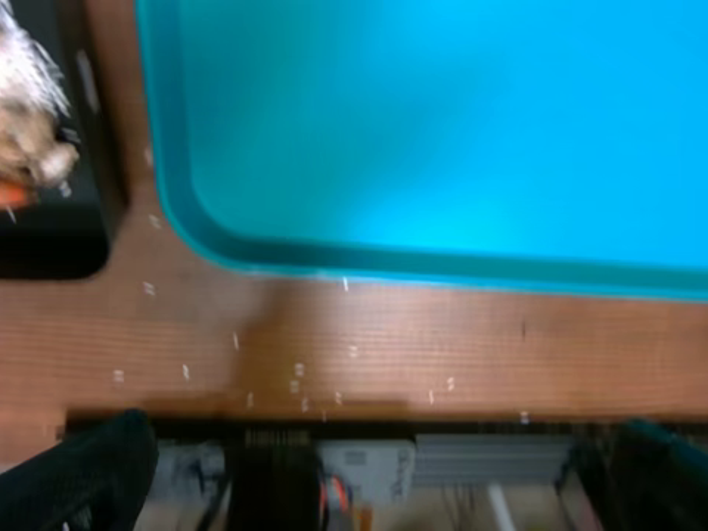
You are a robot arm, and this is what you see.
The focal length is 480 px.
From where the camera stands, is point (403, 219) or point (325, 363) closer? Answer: Point (403, 219)
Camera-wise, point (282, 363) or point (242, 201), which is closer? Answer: Point (242, 201)
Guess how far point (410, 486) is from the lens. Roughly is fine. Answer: 0.38 m
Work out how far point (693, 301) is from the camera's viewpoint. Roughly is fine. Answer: 0.32 m
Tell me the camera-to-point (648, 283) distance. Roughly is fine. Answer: 0.29 m
